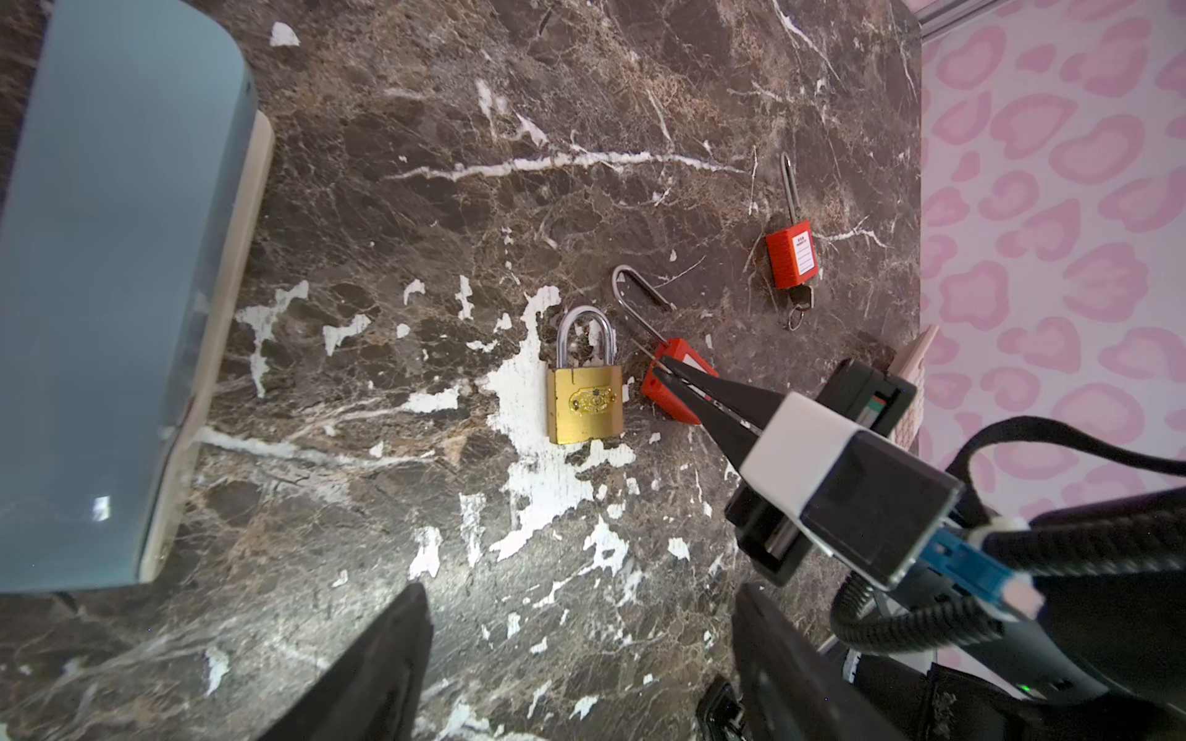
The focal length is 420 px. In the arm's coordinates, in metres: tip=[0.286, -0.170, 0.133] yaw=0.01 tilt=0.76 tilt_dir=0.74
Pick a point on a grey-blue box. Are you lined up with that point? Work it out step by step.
Grey-blue box: pixel (122, 289)
Where the gripper would land if it went straight down: (417, 487)
Gap right in the picture ~ -0.085 m
Gap up in the picture ~ 0.070 m
Picture right, in the arm's axes = (cos(yaw), sin(yaw)) = (cos(0.01), sin(0.01)) = (1.000, 0.010)
Picture up, in the arm's axes = (-sin(yaw), cos(yaw)) = (-0.010, 1.000)
Move = gap right * picture right + gap up * picture up = -0.085 * (1.000, 0.010) + 0.070 * (-0.010, 1.000) = (-0.086, 0.069) m
Goal = tip + move = (0.286, -0.170) + (-0.086, 0.069) = (0.200, -0.101) m
Length of the move = sqrt((-0.086)**2 + 0.069**2) = 0.110 m
Lined up (within 0.02 m)? 0.110 >= 0.02, so no
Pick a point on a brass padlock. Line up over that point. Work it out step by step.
Brass padlock: pixel (585, 397)
Where the gripper would land if it went straight down: (417, 487)
Gap right in the picture ~ 0.085 m
Gap up in the picture ~ 0.038 m
Picture right, in the arm's axes = (cos(yaw), sin(yaw)) = (cos(0.01), sin(0.01)) = (1.000, 0.010)
Picture up, in the arm's axes = (-sin(yaw), cos(yaw)) = (-0.010, 1.000)
Move = gap right * picture right + gap up * picture up = 0.085 * (1.000, 0.010) + 0.038 * (-0.010, 1.000) = (0.085, 0.039) m
Goal = tip + move = (0.286, -0.170) + (0.085, 0.039) = (0.371, -0.131) m
Length of the move = sqrt(0.085**2 + 0.039**2) = 0.094 m
Lined up before the move (within 0.02 m)? 0.094 >= 0.02, so no
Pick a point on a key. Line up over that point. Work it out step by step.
Key: pixel (799, 301)
Where the gripper would land if it went straight down: (417, 487)
Gap right in the picture ~ 0.329 m
Gap up in the picture ~ 0.112 m
Picture right, in the arm's axes = (cos(yaw), sin(yaw)) = (cos(0.01), sin(0.01)) = (1.000, 0.010)
Picture up, in the arm's axes = (-sin(yaw), cos(yaw)) = (-0.010, 1.000)
Move = gap right * picture right + gap up * picture up = 0.329 * (1.000, 0.010) + 0.112 * (-0.010, 1.000) = (0.328, 0.115) m
Goal = tip + move = (0.286, -0.170) + (0.328, 0.115) = (0.614, -0.055) m
Length of the move = sqrt(0.328**2 + 0.115**2) = 0.348 m
Lined up before the move (within 0.02 m)? 0.348 >= 0.02, so no
